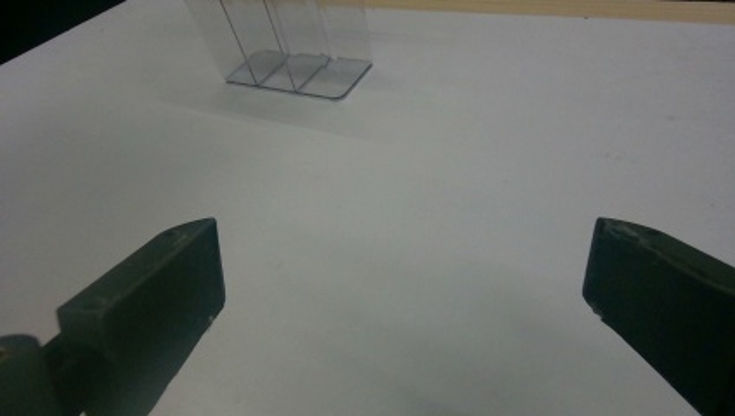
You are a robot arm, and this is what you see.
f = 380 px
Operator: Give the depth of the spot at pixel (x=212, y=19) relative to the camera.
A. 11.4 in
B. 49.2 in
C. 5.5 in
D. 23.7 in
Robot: A. 11.4 in
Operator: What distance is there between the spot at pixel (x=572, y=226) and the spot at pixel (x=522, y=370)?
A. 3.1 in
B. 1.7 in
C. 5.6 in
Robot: A. 3.1 in
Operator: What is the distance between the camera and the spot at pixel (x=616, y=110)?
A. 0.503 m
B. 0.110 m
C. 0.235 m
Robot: C. 0.235 m
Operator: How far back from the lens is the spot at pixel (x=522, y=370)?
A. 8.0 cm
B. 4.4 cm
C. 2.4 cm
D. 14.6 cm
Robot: D. 14.6 cm
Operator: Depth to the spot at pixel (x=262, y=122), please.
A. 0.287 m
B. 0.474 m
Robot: A. 0.287 m
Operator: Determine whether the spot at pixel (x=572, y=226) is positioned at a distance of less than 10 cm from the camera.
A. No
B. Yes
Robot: A. No
